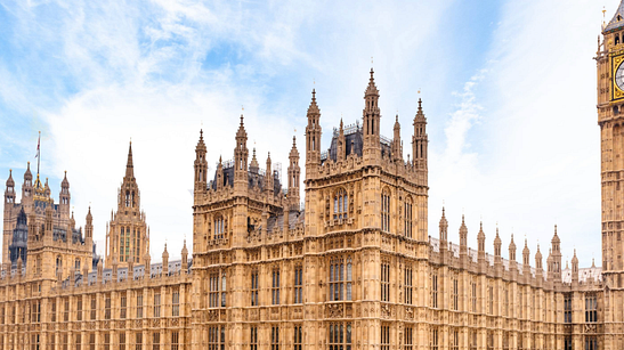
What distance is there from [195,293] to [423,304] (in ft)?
76.1

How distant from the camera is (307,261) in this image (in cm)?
6460

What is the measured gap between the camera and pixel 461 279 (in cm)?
7657

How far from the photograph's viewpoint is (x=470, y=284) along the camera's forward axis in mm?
78677

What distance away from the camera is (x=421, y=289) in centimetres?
6623

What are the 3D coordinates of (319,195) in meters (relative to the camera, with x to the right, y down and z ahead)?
(0.69, 1.79, 65.42)

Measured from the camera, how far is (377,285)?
60.4 m

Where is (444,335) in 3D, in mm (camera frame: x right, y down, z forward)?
(12285, 14932, 70493)

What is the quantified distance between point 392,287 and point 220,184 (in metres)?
21.7

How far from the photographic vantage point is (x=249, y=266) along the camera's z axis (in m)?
71.1

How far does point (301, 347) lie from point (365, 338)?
7751 mm

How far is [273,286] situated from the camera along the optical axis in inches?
2708

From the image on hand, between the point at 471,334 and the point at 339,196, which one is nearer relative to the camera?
the point at 339,196

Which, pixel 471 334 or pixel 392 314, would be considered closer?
pixel 392 314

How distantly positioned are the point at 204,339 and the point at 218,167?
16990 millimetres

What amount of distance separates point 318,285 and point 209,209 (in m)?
17.0

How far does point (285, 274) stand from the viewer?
67.2 m

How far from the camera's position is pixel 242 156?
240ft

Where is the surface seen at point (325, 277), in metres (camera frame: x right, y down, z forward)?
(1.15, 8.67, 63.84)

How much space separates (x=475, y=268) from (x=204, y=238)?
1117 inches

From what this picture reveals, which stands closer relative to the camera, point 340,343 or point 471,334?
point 340,343
